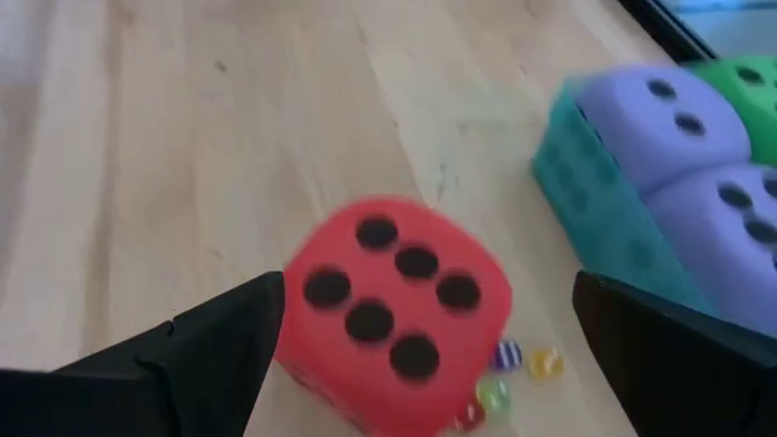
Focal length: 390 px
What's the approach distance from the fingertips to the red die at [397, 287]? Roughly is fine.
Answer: 0.03 m.
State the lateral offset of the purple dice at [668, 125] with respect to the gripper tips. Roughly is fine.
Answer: 0.13 m to the right.
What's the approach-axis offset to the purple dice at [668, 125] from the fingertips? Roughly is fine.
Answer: 0.12 m.
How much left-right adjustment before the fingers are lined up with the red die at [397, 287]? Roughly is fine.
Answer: 0.01 m to the left.
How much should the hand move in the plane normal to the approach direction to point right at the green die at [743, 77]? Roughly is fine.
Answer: 0.21 m to the right and 0.05 m up.
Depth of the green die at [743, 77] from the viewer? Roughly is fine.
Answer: 0.24 m.
